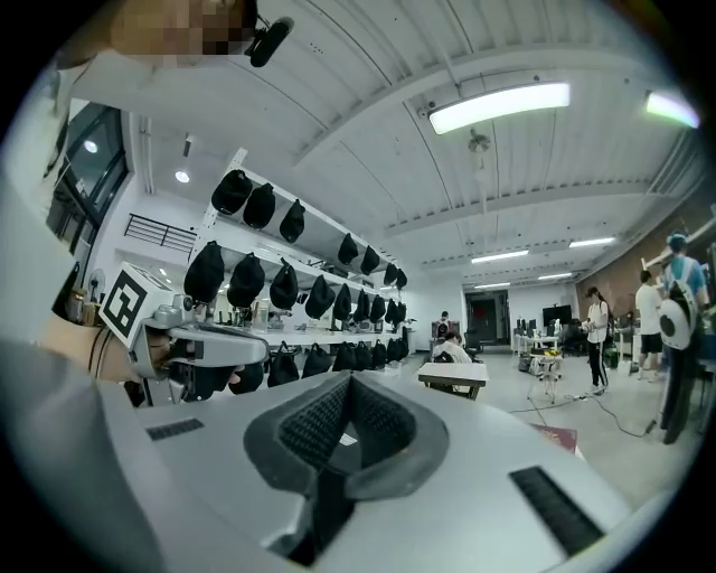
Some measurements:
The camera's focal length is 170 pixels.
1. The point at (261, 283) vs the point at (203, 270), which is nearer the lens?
point at (203, 270)
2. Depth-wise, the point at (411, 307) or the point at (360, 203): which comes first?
point at (360, 203)
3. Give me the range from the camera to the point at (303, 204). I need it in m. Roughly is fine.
1.0
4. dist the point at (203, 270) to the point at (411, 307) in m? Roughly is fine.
5.3
